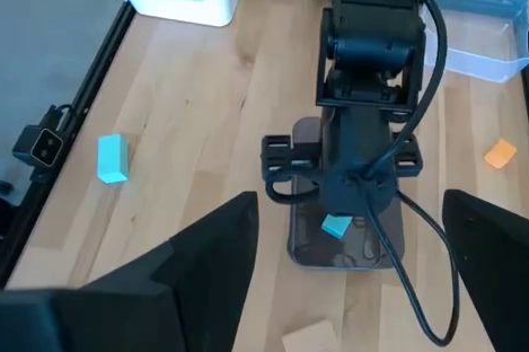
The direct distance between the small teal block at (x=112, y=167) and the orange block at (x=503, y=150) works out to 58.1 cm.
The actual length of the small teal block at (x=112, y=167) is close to 6.8 cm.
